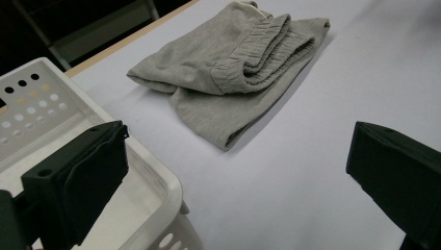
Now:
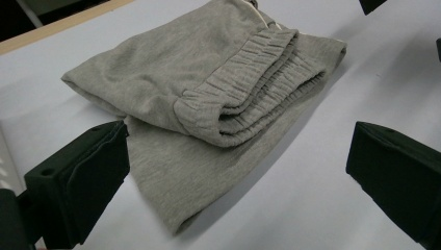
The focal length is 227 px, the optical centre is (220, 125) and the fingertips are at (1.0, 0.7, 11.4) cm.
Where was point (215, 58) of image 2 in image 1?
[232, 44]
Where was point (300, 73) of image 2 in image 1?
[295, 41]
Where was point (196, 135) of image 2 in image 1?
[228, 91]
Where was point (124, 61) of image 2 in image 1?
[167, 58]
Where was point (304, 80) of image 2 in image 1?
[299, 45]
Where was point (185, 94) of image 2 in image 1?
[216, 65]
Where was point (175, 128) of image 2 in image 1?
[212, 90]
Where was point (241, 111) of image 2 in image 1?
[257, 71]
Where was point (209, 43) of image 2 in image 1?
[226, 36]
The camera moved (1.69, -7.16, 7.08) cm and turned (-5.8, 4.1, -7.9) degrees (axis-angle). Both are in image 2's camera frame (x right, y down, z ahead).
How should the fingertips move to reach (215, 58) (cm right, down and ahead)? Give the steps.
In image 1: (232, 44)
Lens distortion: small
With the camera's turn undone = (232, 44) rotated by (5.8, -4.1, 7.9) degrees = (229, 19)
Parallax in y = 19 - 58 = -39 px
Pixels from centre = 19 - 125 = -106 px
Depth = (focal length * move down - pixels from centre * move ahead) / parallax = (227 * (-7.16) - (-106) * 7.08) / (-39) = (-1625.32 - (-750.48)) / (-39) = -874.84 / (-39) = 22.4 cm
Right of the camera = (x - centre x) * depth / focal length = (215 - 220) * 22.4 / 227 = -0.5 cm
Down from the camera = (y - centre y) * depth / focal length = (58 - 125) * 22.4 / 227 = -6.6 cm
From the fingertips = (right, down, depth) - fingertips = (-0.5, -6.6, 22.4) - (1.0, 0.7, 11.4) = (-1.5, -7.3, 11.0) cm
Would the fingertips close on that exact spot? no
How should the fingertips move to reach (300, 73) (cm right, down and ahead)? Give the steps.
In image 1: (295, 41)
Lens distortion: small
With the camera's turn undone = (295, 41) rotated by (5.8, -4.1, 7.9) degrees = (293, 27)
Parallax in y = 27 - 73 = -46 px
Pixels from centre = 27 - 125 = -98 px
Depth = (focal length * move down - pixels from centre * move ahead) / parallax = (227 * (-7.16) - (-98) * 7.08) / (-46) = (-1625.32 - (-693.84)) / (-46) = -931.48 / (-46) = 20.2 cm
Right of the camera = (x - centre x) * depth / focal length = (300 - 220) * 20.2 / 227 = 7.1 cm
Down from the camera = (y - centre y) * depth / focal length = (73 - 125) * 20.2 / 227 = -4.6 cm
From the fingertips = (right, down, depth) - fingertips = (7.1, -4.6, 20.2) - (1.0, 0.7, 11.4) = (6.1, -5.3, 8.8) cm
Would the fingertips close on that exact spot? no
